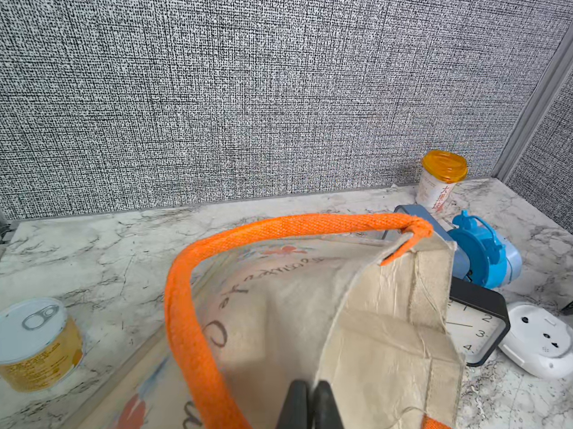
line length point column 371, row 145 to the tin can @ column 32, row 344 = 0.652 metres
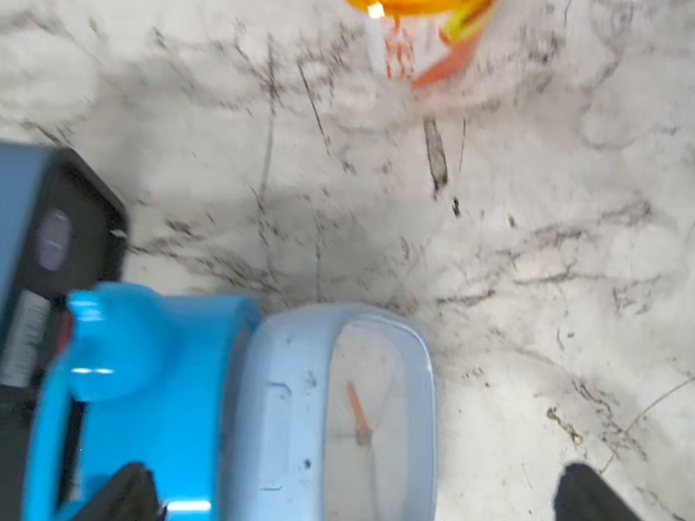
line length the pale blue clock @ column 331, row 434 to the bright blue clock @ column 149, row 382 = 0.063 metres
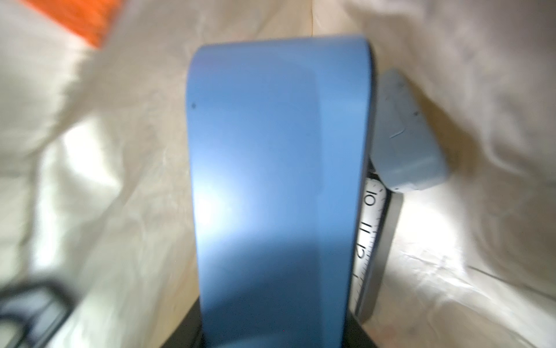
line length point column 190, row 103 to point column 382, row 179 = 0.137 metres
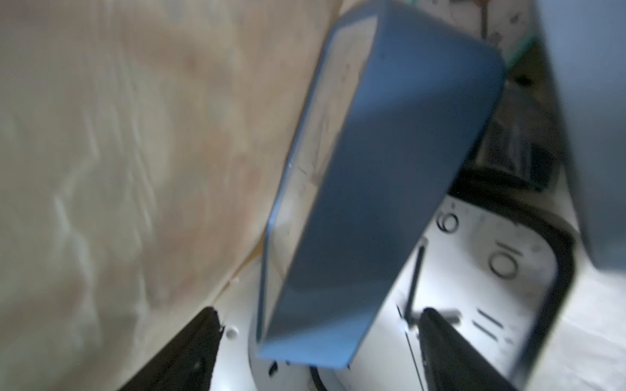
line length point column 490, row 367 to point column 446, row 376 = 0.017 metres
